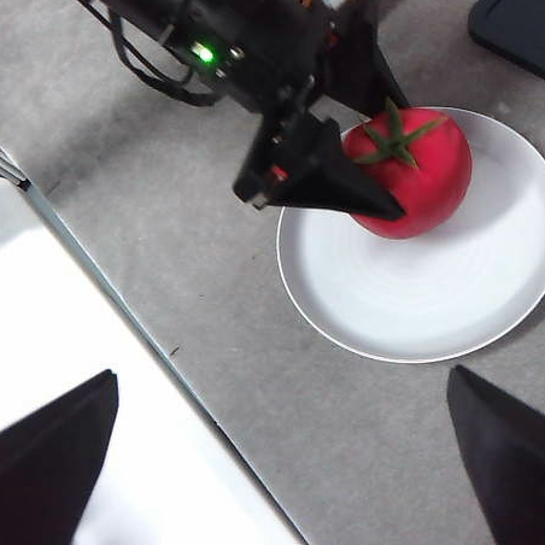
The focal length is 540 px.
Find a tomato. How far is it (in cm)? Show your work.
Pixel: (416, 153)
Endpoints: (401, 108), (418, 234)
Span in the image = sqrt((418 - 401)^2 + (234 - 108)^2) = 127 px
True span: about 7.6 cm
Distance from the camera = focal length * true span / span in the image = 540 * 7.6 / 127 = 32.3 cm
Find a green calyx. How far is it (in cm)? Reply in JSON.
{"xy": [392, 146], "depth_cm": 31.3}
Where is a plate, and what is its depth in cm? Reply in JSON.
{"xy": [433, 297], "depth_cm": 35.1}
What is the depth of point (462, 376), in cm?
11.4
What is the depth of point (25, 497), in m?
0.086
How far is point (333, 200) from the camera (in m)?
0.297
